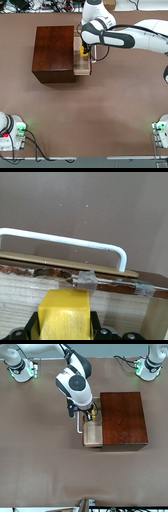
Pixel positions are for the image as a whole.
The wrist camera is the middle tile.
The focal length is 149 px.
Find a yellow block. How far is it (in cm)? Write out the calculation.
Pixel: (64, 321)
Endpoints: (39, 321), (90, 321)
Apparent size = 90 - 39 = 51 px
Actual size ≈ 4.8 cm
Depth = focal length * actual size / apparent size = 149 * 4.8 / 51 = 14.0 cm
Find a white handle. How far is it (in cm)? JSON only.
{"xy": [59, 241], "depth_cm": 17.3}
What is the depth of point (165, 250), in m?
0.335
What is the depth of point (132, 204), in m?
0.305
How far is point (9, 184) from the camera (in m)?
0.287
